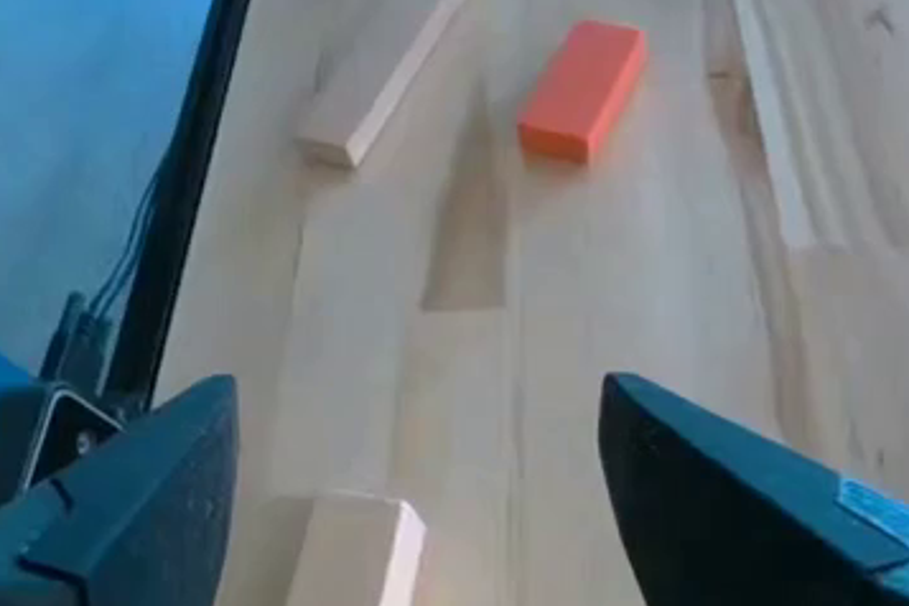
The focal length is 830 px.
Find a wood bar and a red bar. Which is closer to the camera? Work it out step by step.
Wood bar: pixel (385, 70), depth: about 36.4 cm
Red bar: pixel (581, 87), depth: about 32.2 cm
Compare the depths: 32.2 < 36.4
Closer: red bar
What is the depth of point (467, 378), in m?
0.283
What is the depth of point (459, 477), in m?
0.265
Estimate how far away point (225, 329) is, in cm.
32.1
